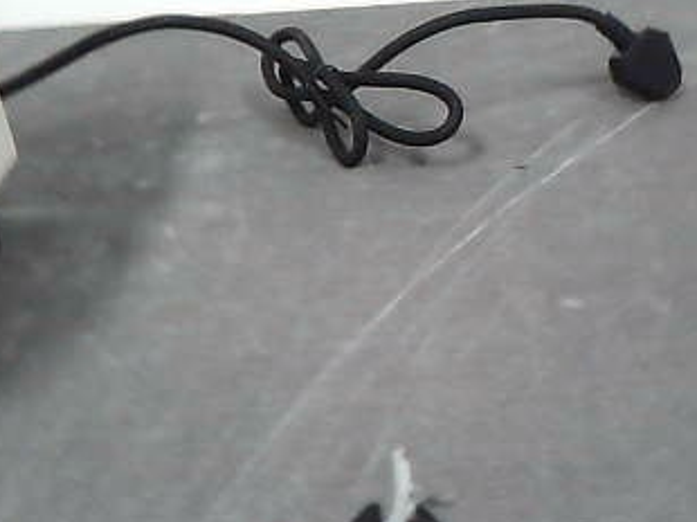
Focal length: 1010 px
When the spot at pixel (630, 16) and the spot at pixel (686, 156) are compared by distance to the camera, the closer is the spot at pixel (686, 156).
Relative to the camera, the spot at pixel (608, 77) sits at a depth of 57.1 cm.
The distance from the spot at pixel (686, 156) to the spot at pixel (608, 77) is 11.1 cm.
